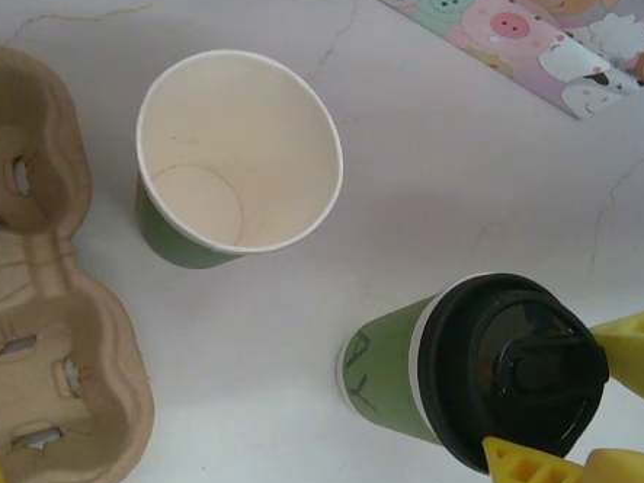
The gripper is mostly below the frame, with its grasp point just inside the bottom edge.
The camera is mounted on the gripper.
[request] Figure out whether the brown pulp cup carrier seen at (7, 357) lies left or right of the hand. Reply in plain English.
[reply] It's left for the brown pulp cup carrier seen at (7, 357).
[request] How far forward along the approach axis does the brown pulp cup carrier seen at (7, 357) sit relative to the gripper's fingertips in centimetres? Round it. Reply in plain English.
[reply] 16 centimetres ahead.
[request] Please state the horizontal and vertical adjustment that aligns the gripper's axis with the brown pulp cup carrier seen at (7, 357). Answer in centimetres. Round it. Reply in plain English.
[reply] The sideways and vertical offset from the gripper's axis to the brown pulp cup carrier seen at (7, 357) is 14 centimetres to the left and 9 centimetres down.
